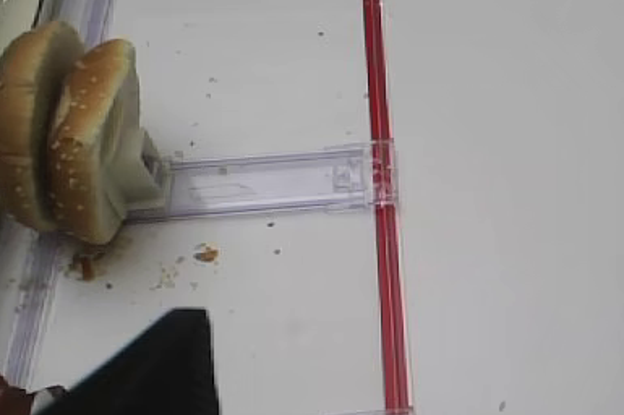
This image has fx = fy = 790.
Fingertips: closer than 14 centimetres to the sesame-seeded buns at (62, 132)?
No
